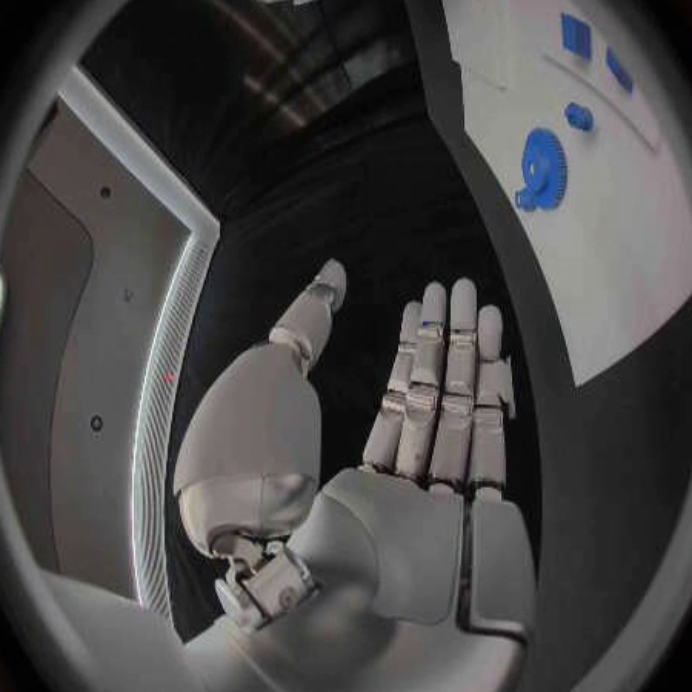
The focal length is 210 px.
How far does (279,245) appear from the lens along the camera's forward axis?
3.372ft

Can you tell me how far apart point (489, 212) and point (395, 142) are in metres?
0.899

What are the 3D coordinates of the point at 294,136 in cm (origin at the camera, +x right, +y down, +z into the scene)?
(-35.1, -112.4, 111.7)

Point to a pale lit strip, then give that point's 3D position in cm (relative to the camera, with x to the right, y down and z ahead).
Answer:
[173,336], at (-122.2, -6.1, 119.0)

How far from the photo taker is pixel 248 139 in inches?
42.01

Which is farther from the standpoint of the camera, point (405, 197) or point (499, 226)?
point (405, 197)

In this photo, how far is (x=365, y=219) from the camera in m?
0.806

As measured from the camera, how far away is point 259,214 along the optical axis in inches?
50.28

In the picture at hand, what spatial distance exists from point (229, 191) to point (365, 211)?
1341 millimetres

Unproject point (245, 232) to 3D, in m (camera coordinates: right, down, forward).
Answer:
(-0.703, -0.631, 1.290)

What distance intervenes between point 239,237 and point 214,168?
1.709 feet

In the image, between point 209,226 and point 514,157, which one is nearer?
point 514,157

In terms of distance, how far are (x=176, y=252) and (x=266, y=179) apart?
2.718 feet

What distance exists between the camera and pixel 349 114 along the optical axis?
1017mm

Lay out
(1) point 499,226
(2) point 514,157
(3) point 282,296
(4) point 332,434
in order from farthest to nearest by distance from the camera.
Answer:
(3) point 282,296 → (4) point 332,434 → (1) point 499,226 → (2) point 514,157

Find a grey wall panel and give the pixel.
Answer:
(65, 368)

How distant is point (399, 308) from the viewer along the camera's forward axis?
24.88 inches

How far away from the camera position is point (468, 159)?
31.6 cm

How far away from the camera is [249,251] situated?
1168 millimetres
